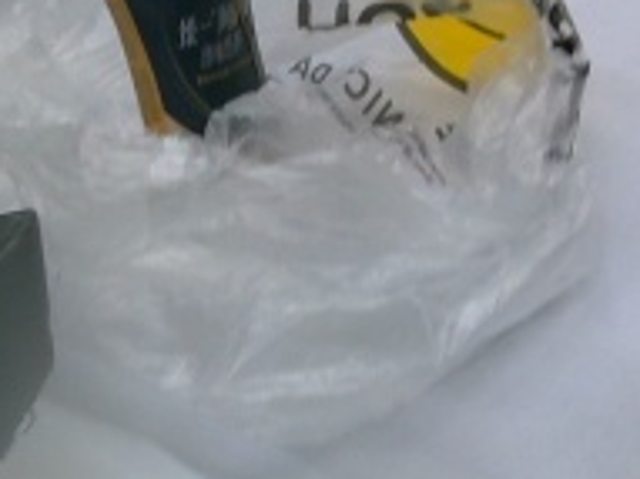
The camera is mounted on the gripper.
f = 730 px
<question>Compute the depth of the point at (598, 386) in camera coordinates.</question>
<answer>approx. 8.5 in</answer>
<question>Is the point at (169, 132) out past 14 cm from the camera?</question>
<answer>yes</answer>
